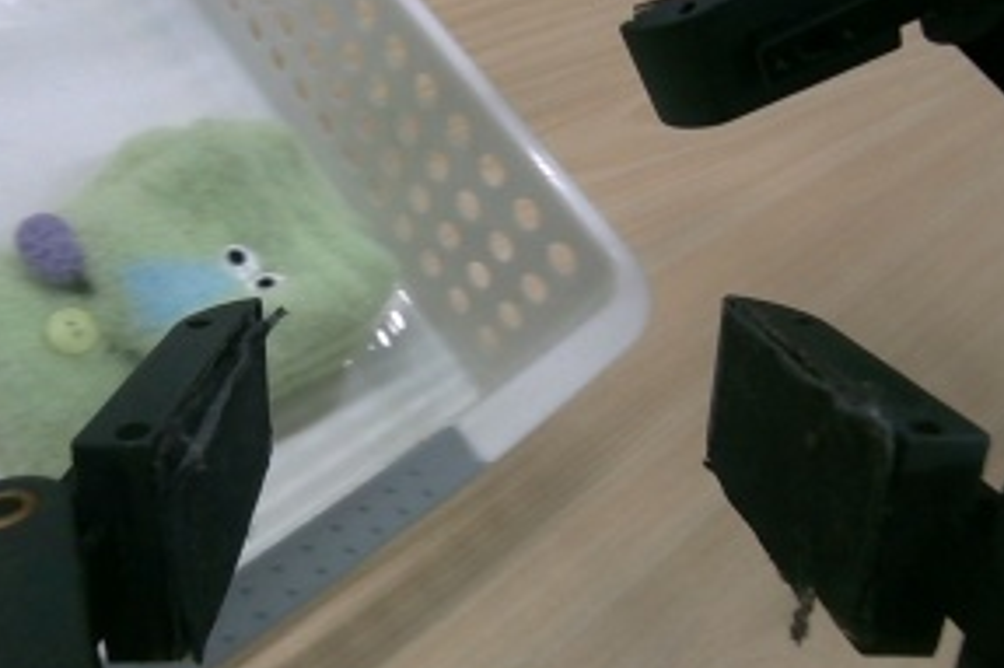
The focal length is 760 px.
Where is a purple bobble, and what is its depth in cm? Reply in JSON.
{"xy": [50, 250], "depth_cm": 17.6}
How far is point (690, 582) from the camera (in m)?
0.237
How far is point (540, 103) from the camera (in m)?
0.325
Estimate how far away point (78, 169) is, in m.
0.241
